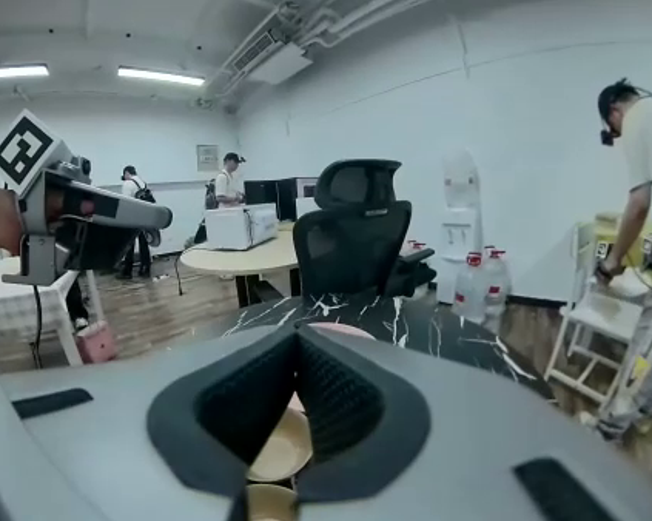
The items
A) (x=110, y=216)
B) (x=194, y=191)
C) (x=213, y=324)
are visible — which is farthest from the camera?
(x=194, y=191)

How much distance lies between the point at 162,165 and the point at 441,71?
461.1cm

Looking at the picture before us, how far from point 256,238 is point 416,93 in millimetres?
2077

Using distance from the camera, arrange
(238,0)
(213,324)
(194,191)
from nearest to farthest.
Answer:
(213,324)
(238,0)
(194,191)

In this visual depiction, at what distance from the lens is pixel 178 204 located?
3.91 meters

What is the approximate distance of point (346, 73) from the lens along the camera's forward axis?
2.32 metres

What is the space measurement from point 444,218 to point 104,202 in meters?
2.15

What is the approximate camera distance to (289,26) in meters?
1.91

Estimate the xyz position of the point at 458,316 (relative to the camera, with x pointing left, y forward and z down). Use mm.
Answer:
(-350, 596, 156)

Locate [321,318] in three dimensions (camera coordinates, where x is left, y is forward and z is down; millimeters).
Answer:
(11, 650, 160)

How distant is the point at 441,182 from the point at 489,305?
112.9cm

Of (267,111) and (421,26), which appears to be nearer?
(421,26)

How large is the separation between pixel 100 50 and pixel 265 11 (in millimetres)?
2451

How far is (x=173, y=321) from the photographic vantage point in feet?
6.16

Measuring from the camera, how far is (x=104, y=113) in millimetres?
2464

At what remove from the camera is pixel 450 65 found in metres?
1.59

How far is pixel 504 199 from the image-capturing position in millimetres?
1675

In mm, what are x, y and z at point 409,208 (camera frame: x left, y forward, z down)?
(-326, 876, -192)

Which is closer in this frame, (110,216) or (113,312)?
(110,216)

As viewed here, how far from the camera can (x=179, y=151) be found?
3.65 meters

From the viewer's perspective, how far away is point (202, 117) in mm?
3760

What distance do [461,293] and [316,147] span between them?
8.100 feet

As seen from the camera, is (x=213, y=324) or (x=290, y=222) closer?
(x=213, y=324)
